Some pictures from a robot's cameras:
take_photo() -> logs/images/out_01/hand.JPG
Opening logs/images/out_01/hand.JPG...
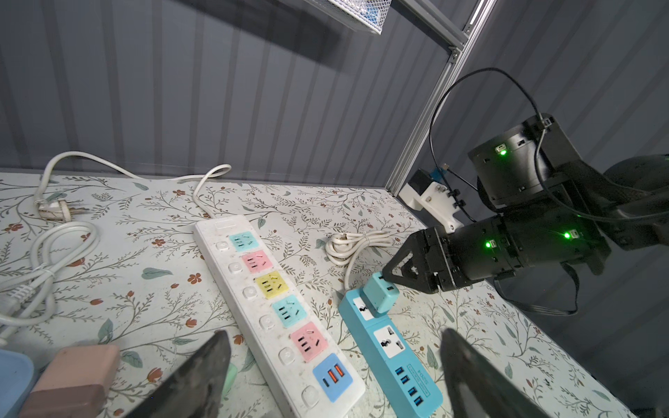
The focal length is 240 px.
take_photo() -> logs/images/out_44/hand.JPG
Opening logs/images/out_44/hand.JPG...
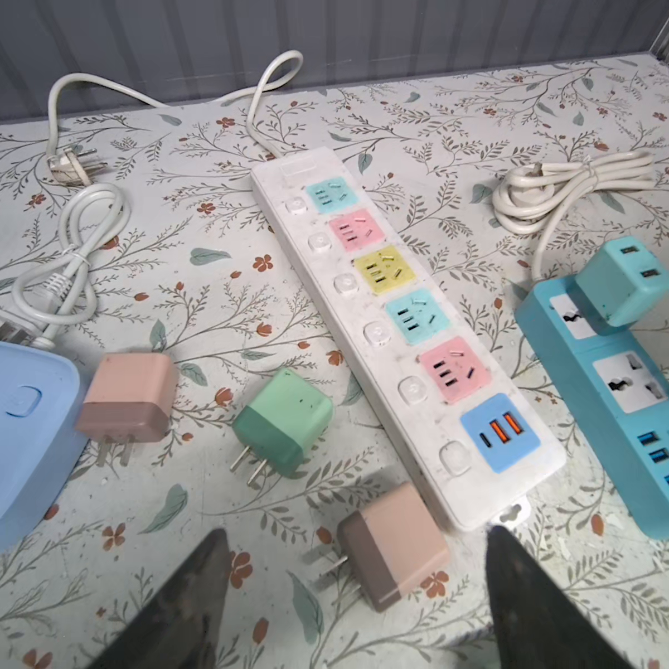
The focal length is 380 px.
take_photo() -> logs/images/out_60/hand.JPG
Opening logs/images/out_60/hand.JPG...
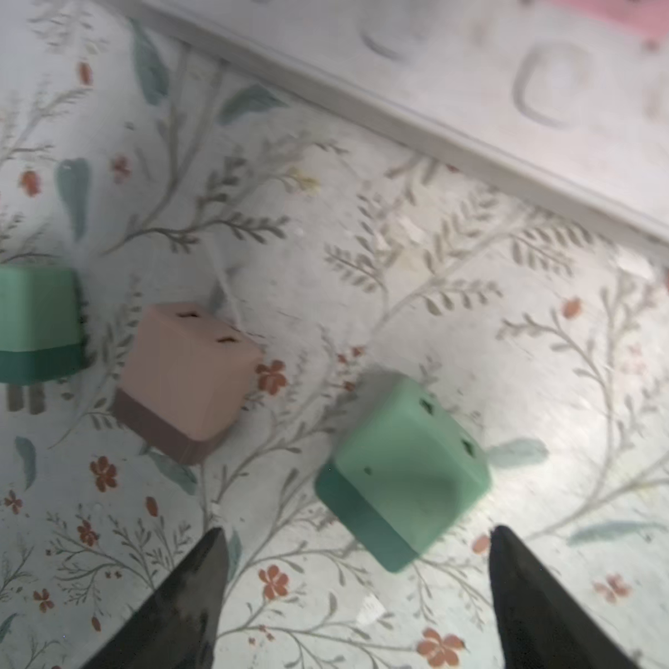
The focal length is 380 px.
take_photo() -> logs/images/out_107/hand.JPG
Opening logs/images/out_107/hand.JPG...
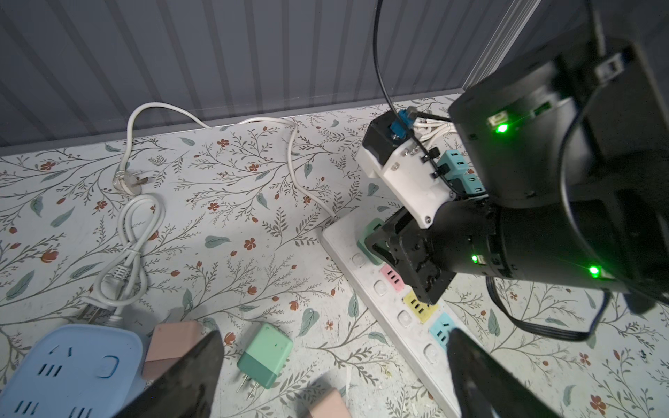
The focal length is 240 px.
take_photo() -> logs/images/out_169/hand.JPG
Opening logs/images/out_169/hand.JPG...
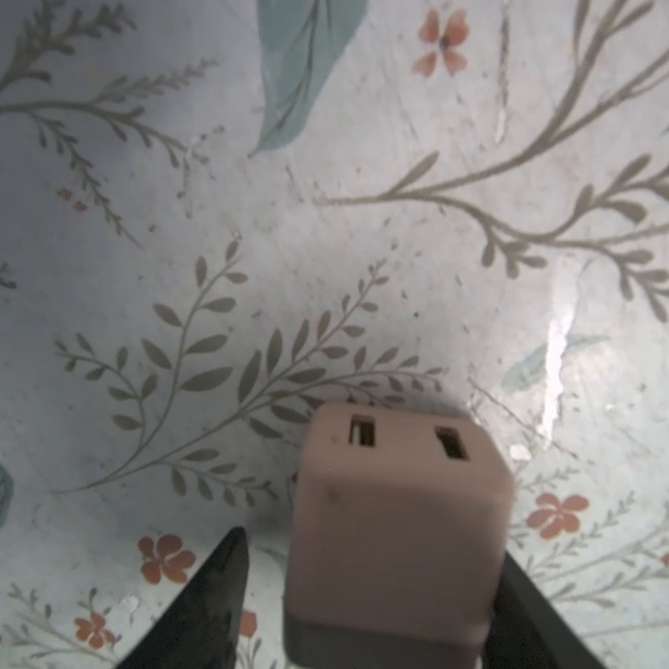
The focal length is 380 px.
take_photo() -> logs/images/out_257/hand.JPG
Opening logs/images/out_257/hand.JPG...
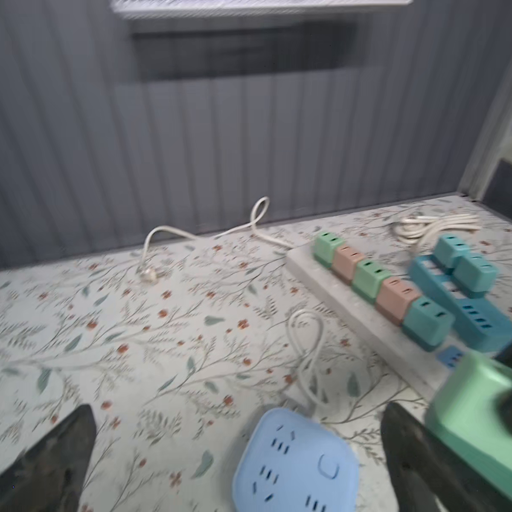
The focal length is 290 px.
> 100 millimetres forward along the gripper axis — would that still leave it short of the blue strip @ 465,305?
Yes.
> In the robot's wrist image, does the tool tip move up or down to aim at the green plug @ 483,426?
Down, in the image.
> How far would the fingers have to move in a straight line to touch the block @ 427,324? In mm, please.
I estimate 319 millimetres.
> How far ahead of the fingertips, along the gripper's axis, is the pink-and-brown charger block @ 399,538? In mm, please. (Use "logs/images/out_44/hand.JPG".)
Approximately 62 millimetres.
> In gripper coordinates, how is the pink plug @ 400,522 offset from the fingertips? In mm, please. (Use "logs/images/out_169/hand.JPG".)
Roughly 8 millimetres right, 30 millimetres up and 16 millimetres back.
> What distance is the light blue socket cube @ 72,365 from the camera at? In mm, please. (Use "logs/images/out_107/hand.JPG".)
Its depth is about 213 millimetres.
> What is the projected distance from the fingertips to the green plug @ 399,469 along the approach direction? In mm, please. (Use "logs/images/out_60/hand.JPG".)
Approx. 26 millimetres.
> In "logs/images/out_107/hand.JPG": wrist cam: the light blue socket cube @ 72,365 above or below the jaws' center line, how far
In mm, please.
Jog 127 millimetres down.
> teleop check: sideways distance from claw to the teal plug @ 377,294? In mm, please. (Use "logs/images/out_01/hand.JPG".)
About 61 millimetres right.
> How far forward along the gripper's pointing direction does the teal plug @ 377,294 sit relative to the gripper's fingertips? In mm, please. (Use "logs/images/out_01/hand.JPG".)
174 millimetres forward.
